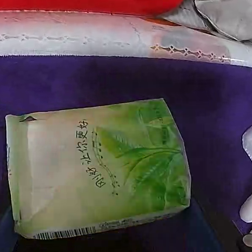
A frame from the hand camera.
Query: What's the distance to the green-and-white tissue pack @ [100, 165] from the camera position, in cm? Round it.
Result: Roughly 10cm
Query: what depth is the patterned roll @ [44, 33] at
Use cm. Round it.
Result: Roughly 17cm
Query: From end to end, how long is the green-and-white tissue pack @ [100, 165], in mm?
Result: Roughly 74mm
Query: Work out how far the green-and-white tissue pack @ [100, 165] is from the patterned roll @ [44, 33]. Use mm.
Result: Roughly 106mm
